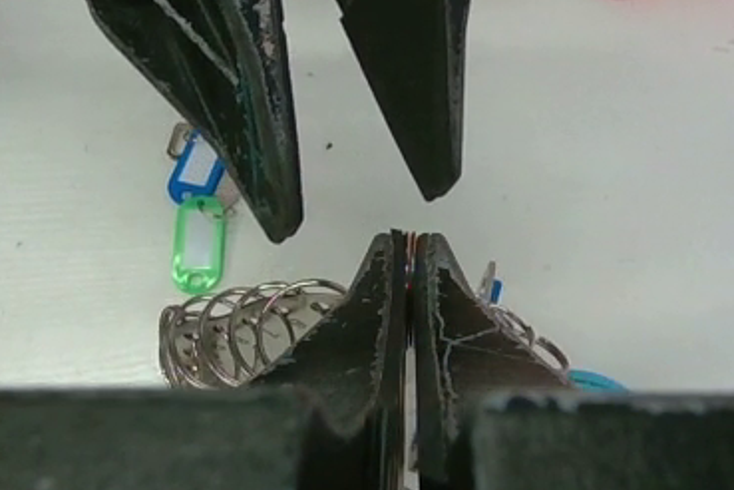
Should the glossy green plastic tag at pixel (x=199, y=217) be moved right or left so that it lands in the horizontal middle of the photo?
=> right
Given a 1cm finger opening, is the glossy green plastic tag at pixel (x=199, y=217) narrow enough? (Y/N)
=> N
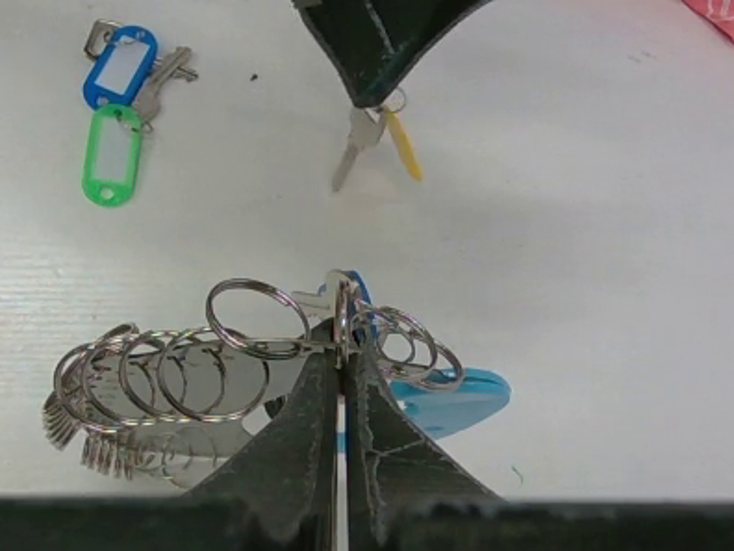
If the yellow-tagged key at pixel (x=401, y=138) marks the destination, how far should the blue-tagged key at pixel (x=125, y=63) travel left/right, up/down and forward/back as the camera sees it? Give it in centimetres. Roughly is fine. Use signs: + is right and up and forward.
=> (+13, -2, +5)
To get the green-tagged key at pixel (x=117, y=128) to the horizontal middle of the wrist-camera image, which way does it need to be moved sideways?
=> right
